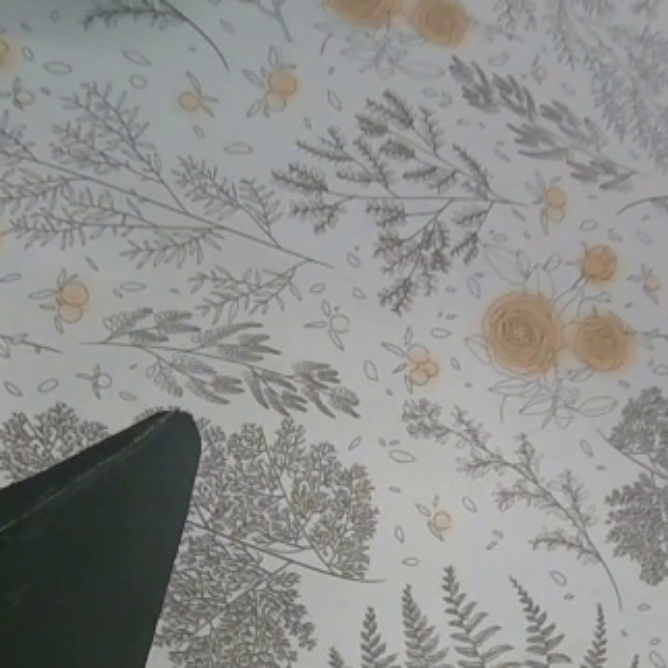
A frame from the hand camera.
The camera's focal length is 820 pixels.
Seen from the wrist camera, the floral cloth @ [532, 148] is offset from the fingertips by 4.7 cm to the right.
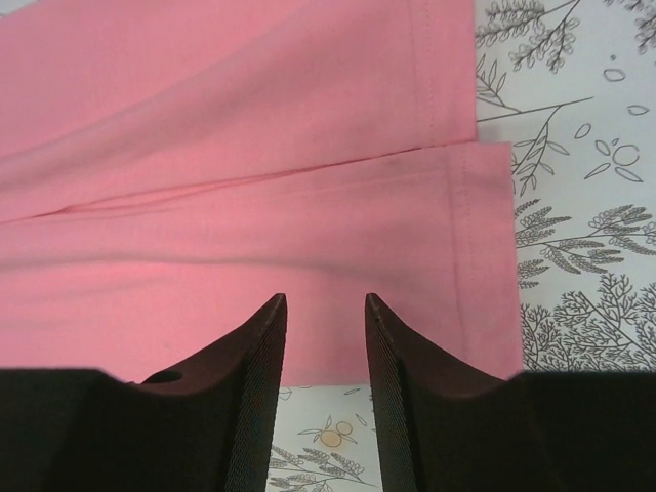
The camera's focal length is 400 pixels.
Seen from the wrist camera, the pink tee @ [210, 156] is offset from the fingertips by 5.5 cm to the left.
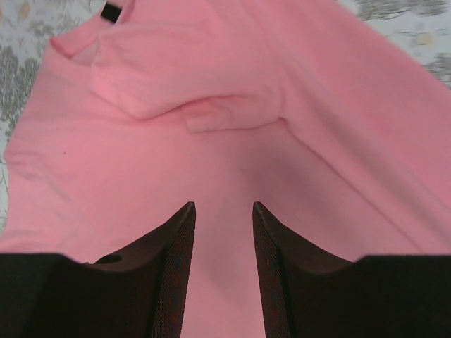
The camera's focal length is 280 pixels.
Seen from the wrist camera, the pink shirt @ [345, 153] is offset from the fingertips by 9.5 cm to the right.
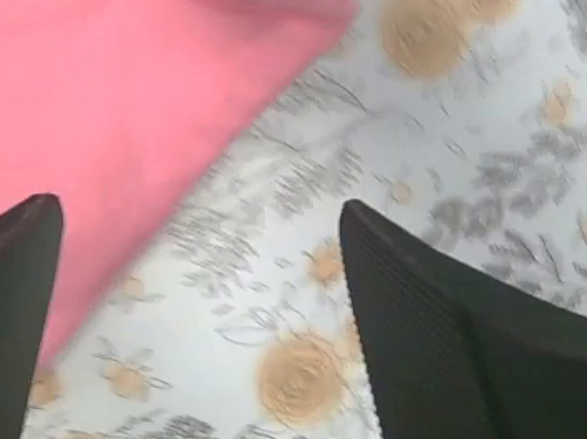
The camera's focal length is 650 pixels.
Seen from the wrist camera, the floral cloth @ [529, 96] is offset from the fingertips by 16.1 cm to the right.
